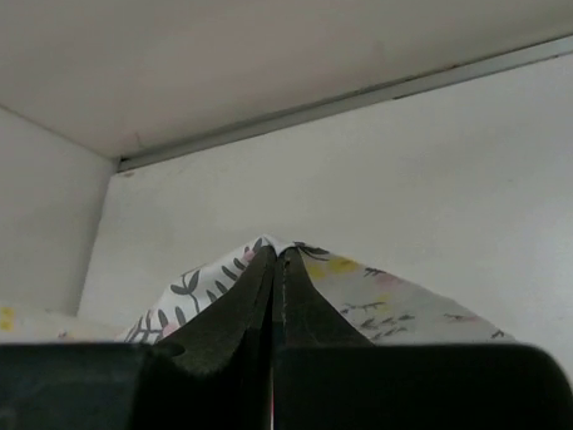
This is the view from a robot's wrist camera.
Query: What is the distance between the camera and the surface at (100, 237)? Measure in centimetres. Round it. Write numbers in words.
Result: Ninety-three centimetres.
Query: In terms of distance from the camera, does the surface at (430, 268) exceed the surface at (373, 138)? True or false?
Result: False.
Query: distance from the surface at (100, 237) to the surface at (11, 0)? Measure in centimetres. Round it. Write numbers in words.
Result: Forty-five centimetres.
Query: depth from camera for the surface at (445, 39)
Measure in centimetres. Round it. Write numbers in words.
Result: Sixty centimetres.
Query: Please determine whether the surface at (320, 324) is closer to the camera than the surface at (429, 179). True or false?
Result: True.
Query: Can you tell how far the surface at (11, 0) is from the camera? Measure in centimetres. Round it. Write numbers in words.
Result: Sixty-one centimetres.
